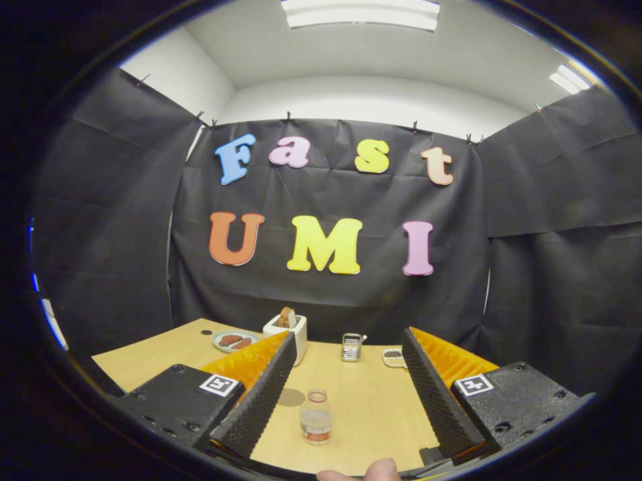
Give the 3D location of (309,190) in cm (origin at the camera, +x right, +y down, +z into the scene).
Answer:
(-6.6, -30.2, 113.8)

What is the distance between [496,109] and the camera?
1078 mm

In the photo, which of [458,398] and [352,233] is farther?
[352,233]

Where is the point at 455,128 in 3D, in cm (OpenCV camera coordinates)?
(89.0, -91.4, 111.4)

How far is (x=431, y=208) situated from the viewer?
1011mm

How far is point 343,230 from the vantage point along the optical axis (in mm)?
1065

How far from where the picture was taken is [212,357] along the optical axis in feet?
2.03

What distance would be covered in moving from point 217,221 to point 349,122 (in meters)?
1.05

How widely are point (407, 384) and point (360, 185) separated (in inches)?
40.81

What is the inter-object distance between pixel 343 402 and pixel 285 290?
0.68 m

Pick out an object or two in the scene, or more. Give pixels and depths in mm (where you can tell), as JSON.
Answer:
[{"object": "wooden table", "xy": [377, 407], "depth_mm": 389}, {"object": "round brownish coaster", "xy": [291, 397], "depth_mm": 451}, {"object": "white toaster", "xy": [301, 341]}, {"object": "small clear bottle", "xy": [316, 418]}, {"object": "small dish", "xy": [392, 357], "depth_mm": 640}, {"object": "small ribbed clear cup", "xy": [350, 347]}]

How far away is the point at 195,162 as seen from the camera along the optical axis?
4.021 feet

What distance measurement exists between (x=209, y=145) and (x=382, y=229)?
1347 mm

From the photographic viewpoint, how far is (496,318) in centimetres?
74.3

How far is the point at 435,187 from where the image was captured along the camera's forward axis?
103.8 cm

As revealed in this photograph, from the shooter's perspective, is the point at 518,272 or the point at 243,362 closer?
the point at 243,362

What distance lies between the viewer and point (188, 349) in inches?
24.96

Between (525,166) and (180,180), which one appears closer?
(525,166)
